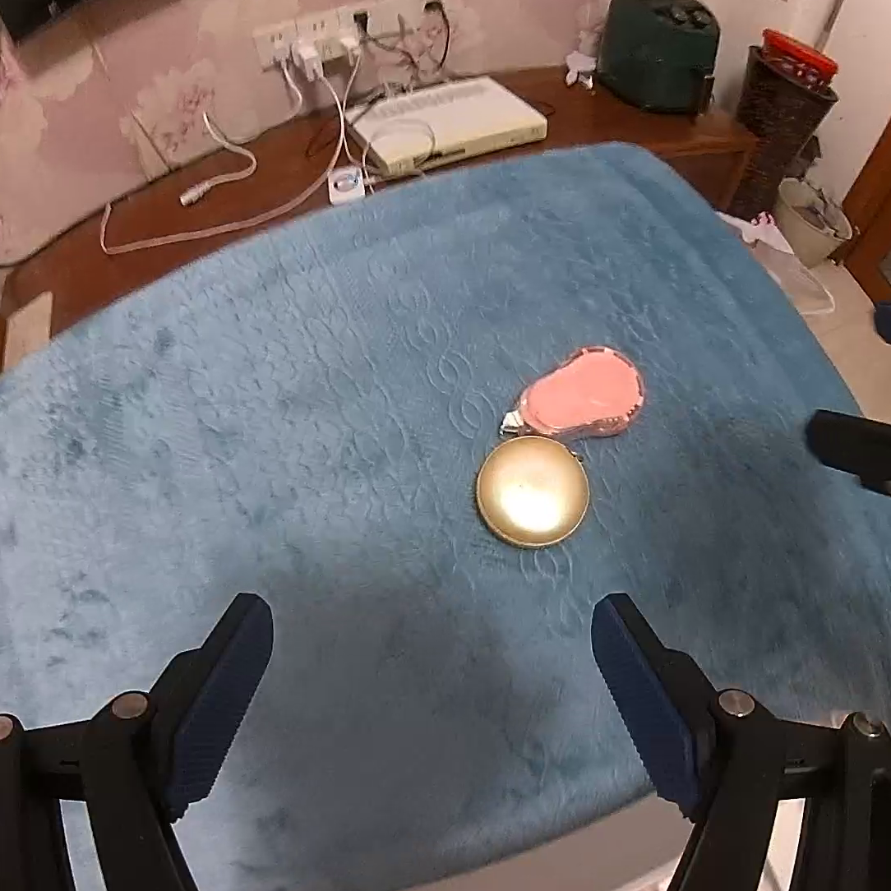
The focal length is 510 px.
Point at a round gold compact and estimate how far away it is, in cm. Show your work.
Location: (534, 497)
Endpoints: (479, 470), (585, 514)
Span in the image = √((585 - 479)² + (514 - 470)²) = 115 px
Physical span ≈ 5.4 cm
Depth = focal length · physical span / span in the image = 510 · 5.4 / 115 = 23.9 cm
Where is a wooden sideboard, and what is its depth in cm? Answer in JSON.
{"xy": [279, 190], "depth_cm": 75.7}
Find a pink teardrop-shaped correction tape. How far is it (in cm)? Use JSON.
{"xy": [583, 396], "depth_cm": 24.4}
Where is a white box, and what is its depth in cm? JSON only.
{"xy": [451, 118], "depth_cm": 74.5}
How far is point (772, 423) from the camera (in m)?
0.249
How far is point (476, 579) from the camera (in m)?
0.232
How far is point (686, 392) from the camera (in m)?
0.259
